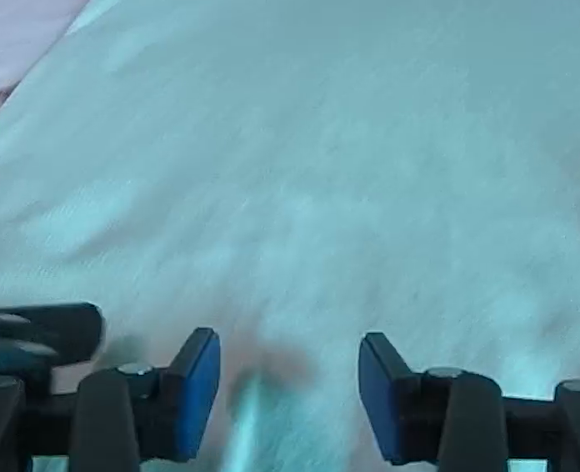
**Question:** With point x=462, y=346 as zero, what's the depth of point x=445, y=76? Tell me briefly.
**Answer:** 96 millimetres.

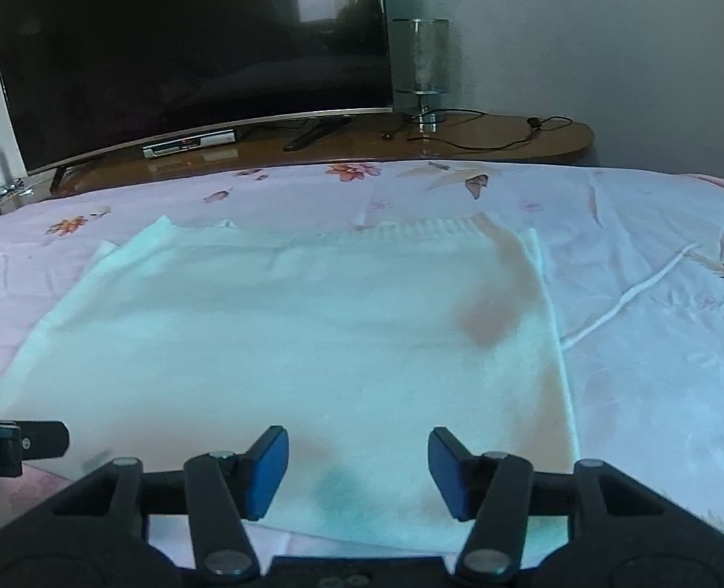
**Question:** With the bed sheet seen at x=695, y=316 as zero, what's the depth of the dark television seen at x=194, y=46? Tell me briefly.
**Answer:** 616 millimetres.

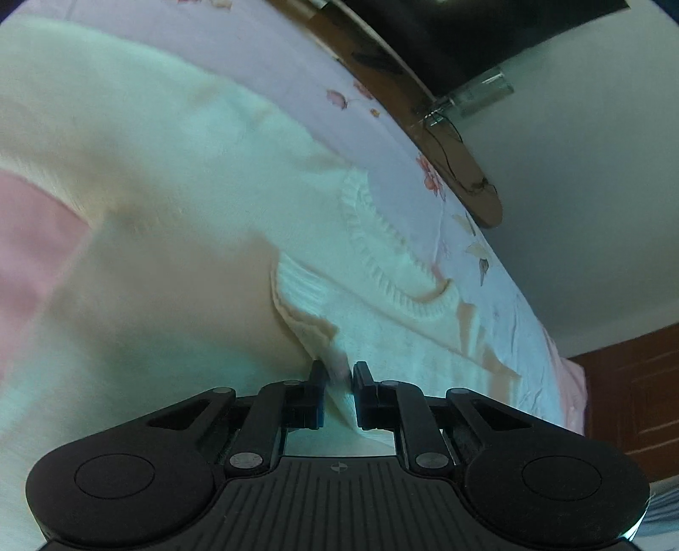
**Question:** With point x=231, y=470 as zero, what's the depth of point x=565, y=201? Tell me briefly.
**Answer:** 926 millimetres.

